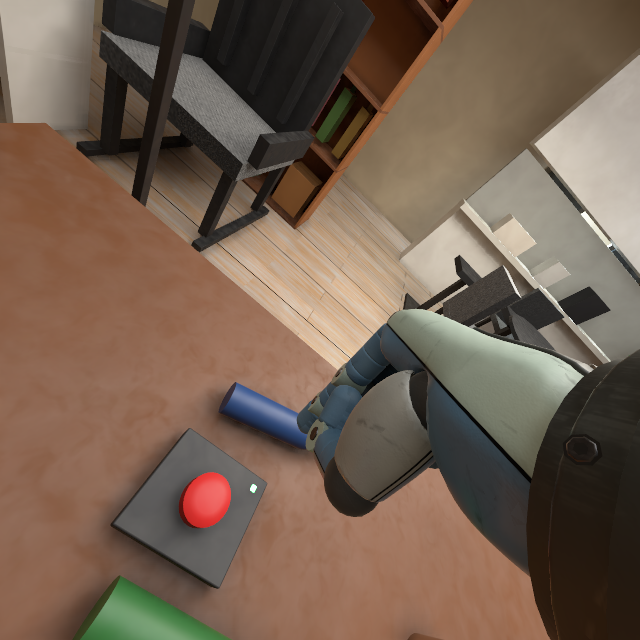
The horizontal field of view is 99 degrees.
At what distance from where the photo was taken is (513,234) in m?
2.839

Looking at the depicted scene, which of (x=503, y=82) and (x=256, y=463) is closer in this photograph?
(x=256, y=463)

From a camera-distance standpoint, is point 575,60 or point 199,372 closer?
point 199,372

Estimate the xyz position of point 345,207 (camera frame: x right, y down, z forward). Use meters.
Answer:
(0.319, -1.407, 3.395)

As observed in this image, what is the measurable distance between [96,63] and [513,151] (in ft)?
13.692

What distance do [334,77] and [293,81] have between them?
0.796 feet

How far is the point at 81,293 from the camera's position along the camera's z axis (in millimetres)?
374

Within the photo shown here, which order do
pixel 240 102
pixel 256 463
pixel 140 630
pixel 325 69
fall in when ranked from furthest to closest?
1. pixel 240 102
2. pixel 325 69
3. pixel 256 463
4. pixel 140 630

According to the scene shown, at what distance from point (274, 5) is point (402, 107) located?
258.8 cm

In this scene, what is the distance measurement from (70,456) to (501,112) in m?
4.488

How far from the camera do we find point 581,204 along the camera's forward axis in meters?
2.745

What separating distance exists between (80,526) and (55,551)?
0.070ft

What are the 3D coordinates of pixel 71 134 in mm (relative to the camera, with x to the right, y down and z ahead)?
(-1364, -1018, 1490)

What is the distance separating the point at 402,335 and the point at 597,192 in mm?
3827

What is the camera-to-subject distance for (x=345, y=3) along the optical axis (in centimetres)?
130.7

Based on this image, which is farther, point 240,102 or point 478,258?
point 478,258

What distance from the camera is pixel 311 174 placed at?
2257 mm

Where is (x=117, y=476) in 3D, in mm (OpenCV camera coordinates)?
(-224, 173, 300)

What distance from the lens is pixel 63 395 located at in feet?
1.013

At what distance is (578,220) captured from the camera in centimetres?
280.7

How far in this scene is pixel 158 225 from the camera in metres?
0.514

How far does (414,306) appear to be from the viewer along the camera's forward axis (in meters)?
2.990

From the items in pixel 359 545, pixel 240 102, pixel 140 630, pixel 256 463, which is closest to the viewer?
pixel 140 630
